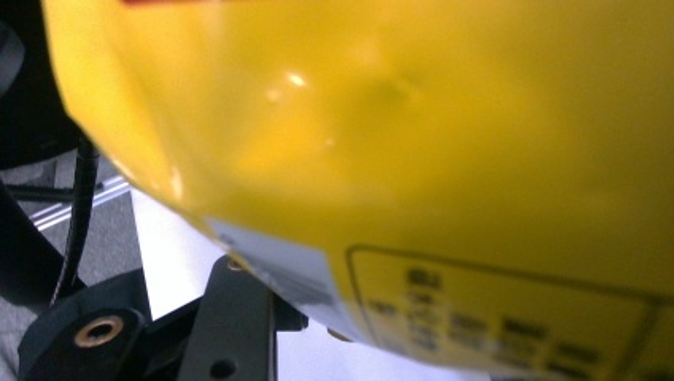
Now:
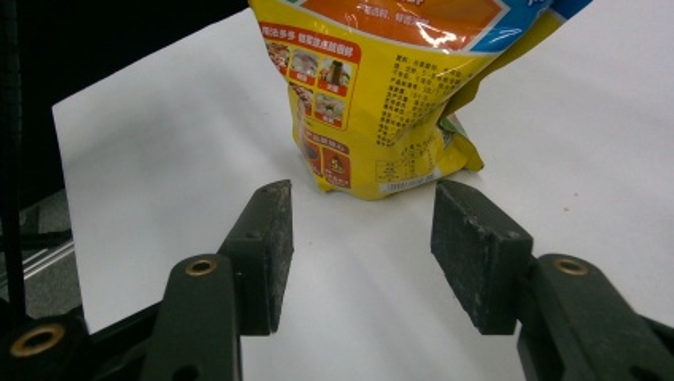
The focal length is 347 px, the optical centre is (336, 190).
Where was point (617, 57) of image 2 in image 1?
out of view
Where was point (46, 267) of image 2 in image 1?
[59, 222]
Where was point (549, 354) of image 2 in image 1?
on the gripper
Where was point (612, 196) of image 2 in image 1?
out of view
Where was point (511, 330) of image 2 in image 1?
on the gripper
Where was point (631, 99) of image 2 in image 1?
out of view
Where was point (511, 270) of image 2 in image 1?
on the gripper
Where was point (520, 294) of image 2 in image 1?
on the gripper
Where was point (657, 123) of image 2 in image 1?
out of view
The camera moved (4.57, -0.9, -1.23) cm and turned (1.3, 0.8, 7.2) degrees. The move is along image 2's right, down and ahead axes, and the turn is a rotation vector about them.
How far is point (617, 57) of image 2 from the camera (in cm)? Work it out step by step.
In image 1: out of view, so can't triangulate
Depth: about 22.7 cm
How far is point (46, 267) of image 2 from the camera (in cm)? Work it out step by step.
In image 1: (59, 222)
Lens distortion: small
Corrected for the turn = (59, 222) rotated by (-1.3, -0.8, -7.2) degrees = (57, 266)
Shift in x = 57 - 46 = 11 px
Pixels from centre = 57 - 336 = -279 px
Depth = (focal length * move right - pixels from centre * move ahead) / shift = (347 * 4.57 - (-279) * (-1.23)) / 11 = (1585.79 - 343.17) / 11 = 1242.62 / 11 = 113.0 cm
